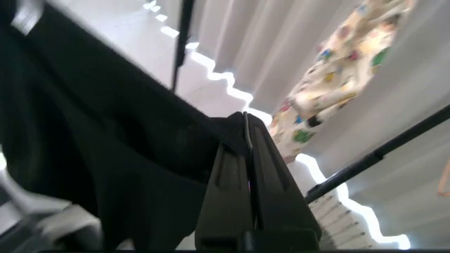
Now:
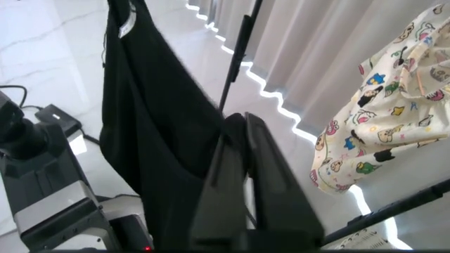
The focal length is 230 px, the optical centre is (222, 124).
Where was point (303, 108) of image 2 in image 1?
[254, 86]
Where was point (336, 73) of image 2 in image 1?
[281, 48]
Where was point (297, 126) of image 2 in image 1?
[249, 105]
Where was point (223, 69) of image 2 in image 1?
[168, 53]
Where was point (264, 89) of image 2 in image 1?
[214, 71]
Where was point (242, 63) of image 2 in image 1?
[188, 45]
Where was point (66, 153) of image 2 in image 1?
out of view
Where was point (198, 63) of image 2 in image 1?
[140, 48]
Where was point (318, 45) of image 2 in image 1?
[261, 20]
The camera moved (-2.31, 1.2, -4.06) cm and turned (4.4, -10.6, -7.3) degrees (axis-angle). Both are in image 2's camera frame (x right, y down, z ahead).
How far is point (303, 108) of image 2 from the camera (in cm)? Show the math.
Match in image 1: (254, 86)
Lens distortion: small
Without the rotation = (254, 86) rotated by (-4.4, 10.6, 7.3) degrees = (302, 110)
Disparity in y = 110 - 108 = 2 px, too small to triangulate
Depth: about 143.9 cm
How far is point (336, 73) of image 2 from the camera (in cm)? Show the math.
Match in image 1: (281, 48)
Lens distortion: small
Without the rotation = (281, 48) rotated by (-4.4, 10.6, 7.3) degrees = (336, 74)
Disparity in y = 74 - 73 = 1 px, too small to triangulate
Depth: about 117.1 cm
